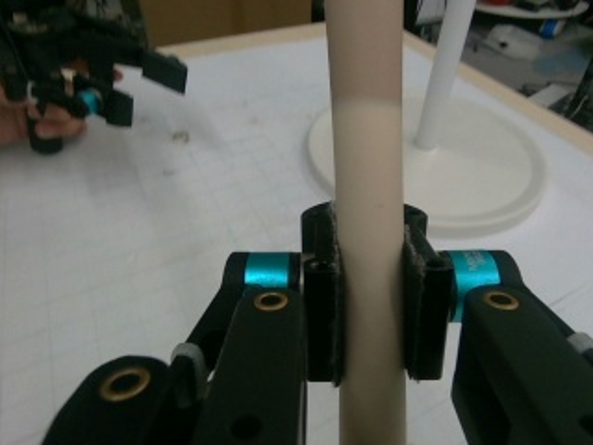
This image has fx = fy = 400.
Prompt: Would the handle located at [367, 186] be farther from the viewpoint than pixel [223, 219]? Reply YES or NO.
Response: NO

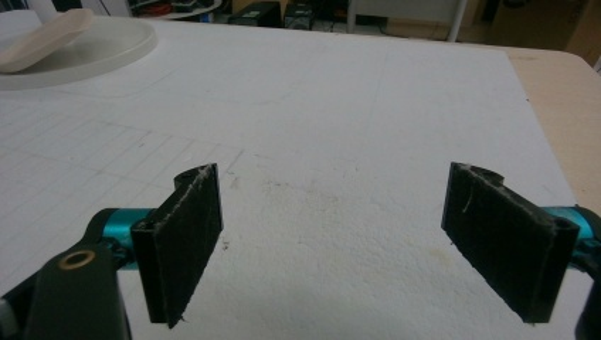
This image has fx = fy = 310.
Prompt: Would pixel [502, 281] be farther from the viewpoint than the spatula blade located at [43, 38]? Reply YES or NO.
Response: NO

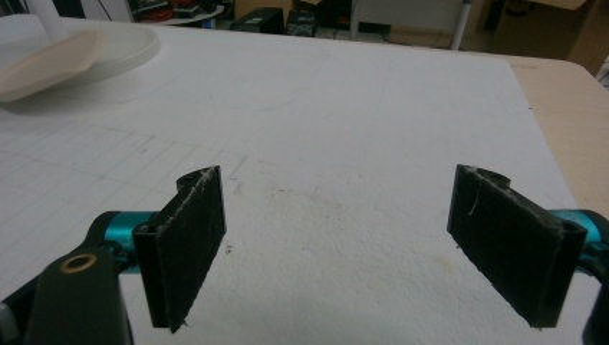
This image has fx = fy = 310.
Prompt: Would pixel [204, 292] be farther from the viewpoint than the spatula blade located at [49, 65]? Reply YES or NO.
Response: NO

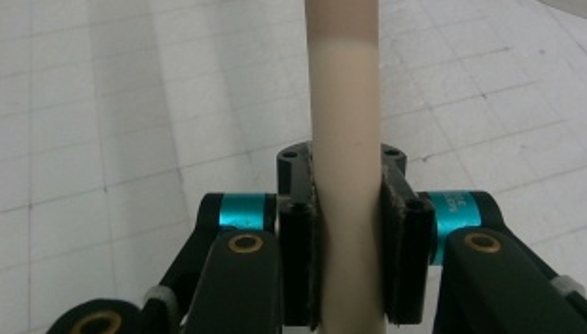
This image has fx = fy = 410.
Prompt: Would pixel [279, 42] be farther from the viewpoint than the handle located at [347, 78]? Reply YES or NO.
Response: YES

